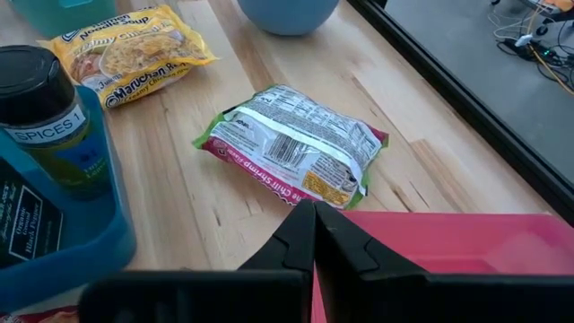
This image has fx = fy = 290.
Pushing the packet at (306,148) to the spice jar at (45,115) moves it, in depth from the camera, closer
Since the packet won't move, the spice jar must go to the right in the image to meet it.
